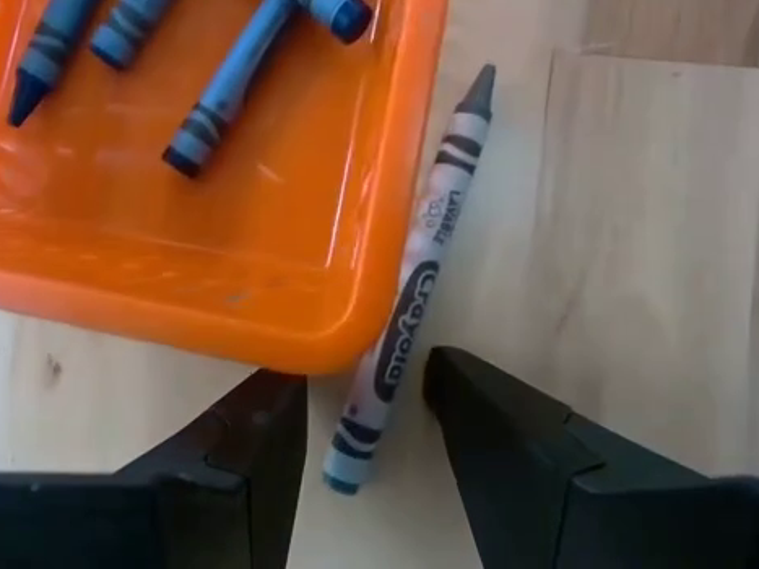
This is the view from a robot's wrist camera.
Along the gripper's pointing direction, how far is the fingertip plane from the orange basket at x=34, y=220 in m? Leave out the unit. 0.017
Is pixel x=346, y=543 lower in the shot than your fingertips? yes
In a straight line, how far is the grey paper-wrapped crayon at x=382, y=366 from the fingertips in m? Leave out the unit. 0.009
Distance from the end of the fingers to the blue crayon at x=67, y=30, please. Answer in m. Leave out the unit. 0.100
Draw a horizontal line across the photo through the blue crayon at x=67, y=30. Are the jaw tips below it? yes
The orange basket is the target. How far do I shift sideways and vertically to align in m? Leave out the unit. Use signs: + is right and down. (-0.077, -0.028)
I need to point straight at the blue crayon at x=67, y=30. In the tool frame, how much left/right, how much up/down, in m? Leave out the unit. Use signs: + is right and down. (-0.068, -0.068)
